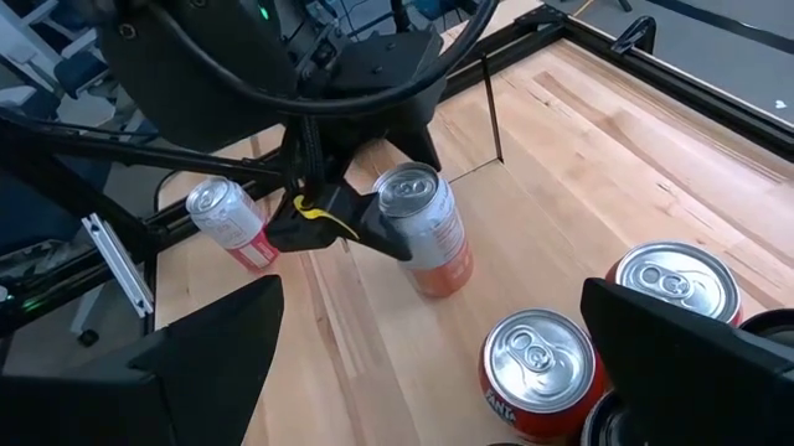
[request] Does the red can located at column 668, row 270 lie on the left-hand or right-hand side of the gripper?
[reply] right
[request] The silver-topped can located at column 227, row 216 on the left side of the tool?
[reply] yes
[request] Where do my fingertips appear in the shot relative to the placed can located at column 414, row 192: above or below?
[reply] below
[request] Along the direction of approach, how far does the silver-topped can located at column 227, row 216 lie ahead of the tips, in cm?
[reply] ~33.1 centimeters
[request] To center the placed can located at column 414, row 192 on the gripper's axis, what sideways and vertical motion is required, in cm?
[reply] 0.4 centimeters left, 2.9 centimeters down
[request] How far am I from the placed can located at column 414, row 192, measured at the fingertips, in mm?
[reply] ~198 millimeters
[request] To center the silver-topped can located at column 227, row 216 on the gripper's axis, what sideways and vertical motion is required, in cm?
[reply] 21.2 centimeters left, 9.7 centimeters down
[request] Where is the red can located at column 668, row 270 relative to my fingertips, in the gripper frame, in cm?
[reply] 12.9 centimeters right, 4.3 centimeters down, 9.5 centimeters forward
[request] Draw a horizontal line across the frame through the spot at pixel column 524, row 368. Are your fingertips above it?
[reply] yes
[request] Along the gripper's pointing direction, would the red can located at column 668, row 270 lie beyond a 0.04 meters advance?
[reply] yes
